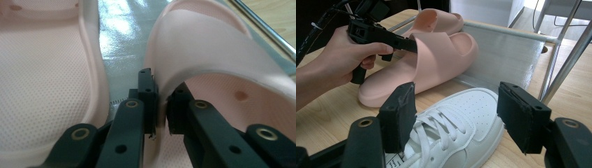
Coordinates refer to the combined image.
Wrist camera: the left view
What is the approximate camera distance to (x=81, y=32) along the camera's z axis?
0.140 m

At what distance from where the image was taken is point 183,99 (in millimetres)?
78

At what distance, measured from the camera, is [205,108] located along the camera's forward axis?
71 millimetres

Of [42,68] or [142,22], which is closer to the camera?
[42,68]

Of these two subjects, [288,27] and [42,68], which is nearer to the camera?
[42,68]

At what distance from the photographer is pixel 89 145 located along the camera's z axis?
0.054 m

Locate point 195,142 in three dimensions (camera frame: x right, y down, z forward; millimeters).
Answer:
(22, 27, 70)

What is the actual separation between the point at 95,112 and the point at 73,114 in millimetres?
14

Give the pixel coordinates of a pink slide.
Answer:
(210, 52)

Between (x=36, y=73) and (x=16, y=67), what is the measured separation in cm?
1.6

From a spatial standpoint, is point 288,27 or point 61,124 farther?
point 288,27

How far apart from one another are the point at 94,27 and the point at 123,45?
0.045 metres

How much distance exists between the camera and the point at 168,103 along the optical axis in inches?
3.37

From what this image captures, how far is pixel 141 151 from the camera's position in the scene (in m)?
0.051

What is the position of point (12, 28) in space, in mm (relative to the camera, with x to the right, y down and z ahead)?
(-120, -49, 133)

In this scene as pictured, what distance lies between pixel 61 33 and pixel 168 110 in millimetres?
126

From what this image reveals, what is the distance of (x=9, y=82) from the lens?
4.17 inches

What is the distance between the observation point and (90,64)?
12.6 cm
